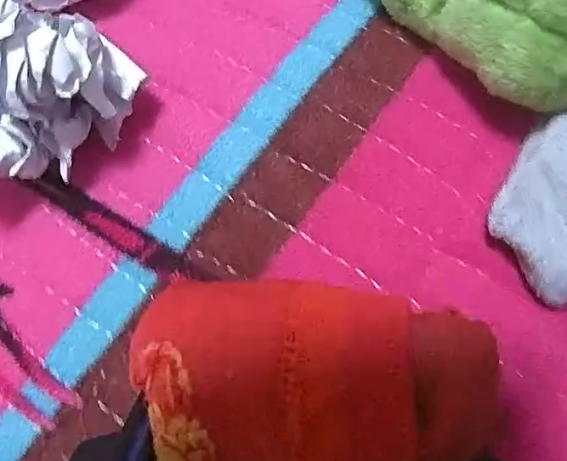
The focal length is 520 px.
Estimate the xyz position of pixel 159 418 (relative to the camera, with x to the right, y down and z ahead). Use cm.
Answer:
(-2.2, 3.4, 8.8)

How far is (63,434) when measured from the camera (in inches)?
4.80

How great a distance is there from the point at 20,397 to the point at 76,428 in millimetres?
19

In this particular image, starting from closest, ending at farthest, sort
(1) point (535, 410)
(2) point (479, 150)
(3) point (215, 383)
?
(3) point (215, 383)
(1) point (535, 410)
(2) point (479, 150)

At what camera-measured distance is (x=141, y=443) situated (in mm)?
89

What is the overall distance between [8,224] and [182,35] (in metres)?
0.079

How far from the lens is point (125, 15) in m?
0.161

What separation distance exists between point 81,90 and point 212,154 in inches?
1.60

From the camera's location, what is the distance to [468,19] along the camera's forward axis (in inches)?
4.79

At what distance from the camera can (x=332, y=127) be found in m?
0.144

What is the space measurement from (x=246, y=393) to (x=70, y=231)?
8.3 centimetres

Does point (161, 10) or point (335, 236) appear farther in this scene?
point (161, 10)

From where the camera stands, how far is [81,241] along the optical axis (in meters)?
0.138

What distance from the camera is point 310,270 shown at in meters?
0.132

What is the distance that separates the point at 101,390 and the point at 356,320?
77 millimetres

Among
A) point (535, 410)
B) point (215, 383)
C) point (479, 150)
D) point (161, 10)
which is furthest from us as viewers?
point (161, 10)

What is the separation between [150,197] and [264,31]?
63 mm

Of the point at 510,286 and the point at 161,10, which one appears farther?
the point at 161,10

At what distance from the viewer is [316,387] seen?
78 millimetres

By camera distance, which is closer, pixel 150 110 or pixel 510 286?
pixel 510 286

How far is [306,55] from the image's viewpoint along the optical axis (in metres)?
0.151

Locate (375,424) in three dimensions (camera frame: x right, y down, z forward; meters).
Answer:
(0.014, 0.030, 0.076)

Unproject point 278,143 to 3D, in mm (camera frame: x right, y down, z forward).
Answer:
(-1, -24, 143)
